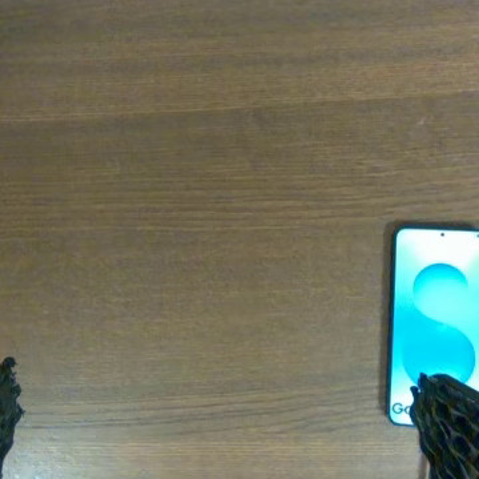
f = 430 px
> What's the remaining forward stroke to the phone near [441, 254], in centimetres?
23.4 centimetres along the approach axis.
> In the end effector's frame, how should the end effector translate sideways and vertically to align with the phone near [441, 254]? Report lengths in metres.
Move 0.173 metres right and 0.090 metres down.
